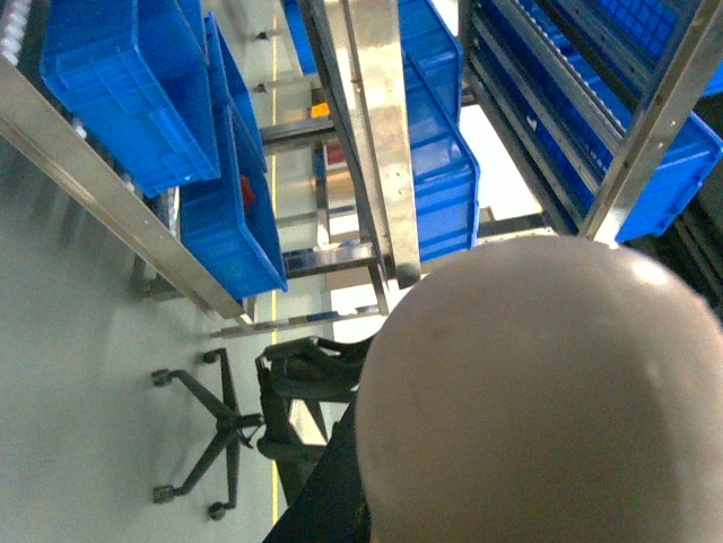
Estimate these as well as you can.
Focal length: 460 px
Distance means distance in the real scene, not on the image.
distance from point (x=144, y=153) to point (x=628, y=213) is roughly 116.0 centimetres
Given point (x=584, y=55) and point (x=389, y=321), the farther one from the lens is point (x=584, y=55).
Point (x=144, y=153) appears at a camera distance of 86.2 centimetres.
Point (x=121, y=190) lies at roughly 86.8 centimetres from the camera.
